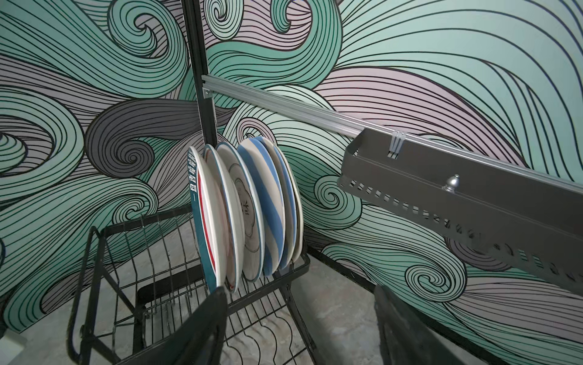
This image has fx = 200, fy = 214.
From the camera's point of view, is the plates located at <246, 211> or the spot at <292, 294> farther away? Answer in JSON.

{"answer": "spot at <292, 294>"}

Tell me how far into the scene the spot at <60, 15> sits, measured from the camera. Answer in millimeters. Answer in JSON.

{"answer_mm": 353}

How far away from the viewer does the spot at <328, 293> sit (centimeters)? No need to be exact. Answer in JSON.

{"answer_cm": 53}

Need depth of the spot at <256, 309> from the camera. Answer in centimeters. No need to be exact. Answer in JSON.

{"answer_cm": 47}

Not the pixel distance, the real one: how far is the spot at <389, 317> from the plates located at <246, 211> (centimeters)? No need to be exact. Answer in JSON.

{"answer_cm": 20}

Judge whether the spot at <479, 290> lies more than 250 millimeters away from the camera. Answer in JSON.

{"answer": true}

